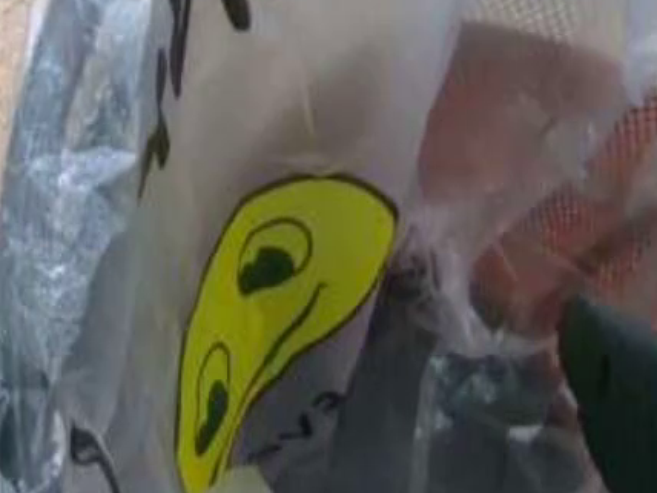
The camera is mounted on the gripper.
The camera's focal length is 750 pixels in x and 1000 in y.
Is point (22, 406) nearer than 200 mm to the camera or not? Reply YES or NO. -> YES.
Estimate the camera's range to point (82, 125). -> ~111 mm.
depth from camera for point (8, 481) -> ~96 mm.
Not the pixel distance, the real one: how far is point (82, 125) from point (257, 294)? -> ~94 mm.
